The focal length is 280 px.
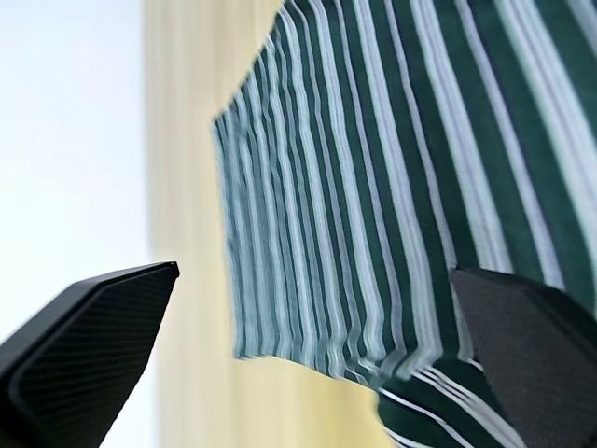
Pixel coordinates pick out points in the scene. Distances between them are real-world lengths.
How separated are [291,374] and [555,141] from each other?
0.25 meters

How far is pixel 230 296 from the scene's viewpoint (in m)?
0.36

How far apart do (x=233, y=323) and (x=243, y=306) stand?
0.04 m

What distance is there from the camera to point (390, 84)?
0.606 ft

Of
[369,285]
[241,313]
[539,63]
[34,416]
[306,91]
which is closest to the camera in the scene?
[34,416]

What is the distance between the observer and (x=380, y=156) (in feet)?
0.62

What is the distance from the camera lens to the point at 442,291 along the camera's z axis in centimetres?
15.7

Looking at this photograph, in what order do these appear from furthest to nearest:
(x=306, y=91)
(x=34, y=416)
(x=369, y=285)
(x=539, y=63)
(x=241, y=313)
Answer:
1. (x=241, y=313)
2. (x=306, y=91)
3. (x=369, y=285)
4. (x=539, y=63)
5. (x=34, y=416)

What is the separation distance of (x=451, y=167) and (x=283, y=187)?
0.520ft

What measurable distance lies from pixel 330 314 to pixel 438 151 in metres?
0.14

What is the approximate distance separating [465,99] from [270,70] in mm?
219

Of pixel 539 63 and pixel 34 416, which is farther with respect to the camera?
pixel 539 63

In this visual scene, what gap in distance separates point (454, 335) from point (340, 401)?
0.10 meters

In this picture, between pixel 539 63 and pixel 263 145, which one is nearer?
pixel 539 63

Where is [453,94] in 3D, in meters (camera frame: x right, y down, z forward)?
(0.083, -0.082, 0.156)

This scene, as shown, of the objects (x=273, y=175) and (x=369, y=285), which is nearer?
(x=369, y=285)

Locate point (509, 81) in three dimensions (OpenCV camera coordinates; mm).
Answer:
(100, -78, 136)

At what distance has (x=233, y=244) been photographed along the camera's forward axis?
1.175 ft

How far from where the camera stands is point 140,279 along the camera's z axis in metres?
0.07

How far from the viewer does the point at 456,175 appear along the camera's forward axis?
0.15m

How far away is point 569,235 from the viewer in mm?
117

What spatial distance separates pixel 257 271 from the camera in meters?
0.31

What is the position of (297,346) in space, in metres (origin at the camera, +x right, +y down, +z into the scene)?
(-0.005, 0.092, 0.252)
